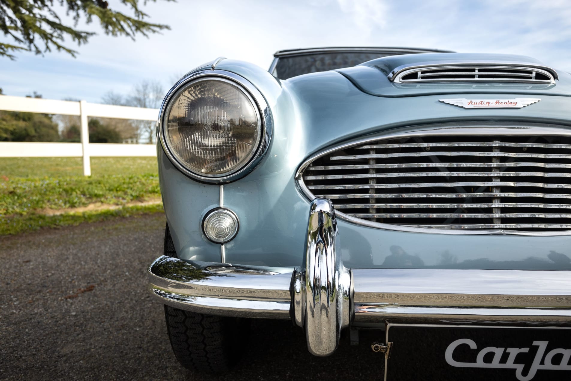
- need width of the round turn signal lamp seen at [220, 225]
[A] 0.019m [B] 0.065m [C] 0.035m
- [B] 0.065m
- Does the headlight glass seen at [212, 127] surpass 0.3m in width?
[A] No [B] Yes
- [A] No
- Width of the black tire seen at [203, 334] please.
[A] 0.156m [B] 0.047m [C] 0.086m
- [A] 0.156m
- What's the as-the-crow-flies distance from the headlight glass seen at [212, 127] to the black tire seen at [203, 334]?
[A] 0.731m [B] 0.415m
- [B] 0.415m
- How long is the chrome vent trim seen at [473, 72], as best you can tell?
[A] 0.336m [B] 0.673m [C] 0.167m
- [A] 0.336m
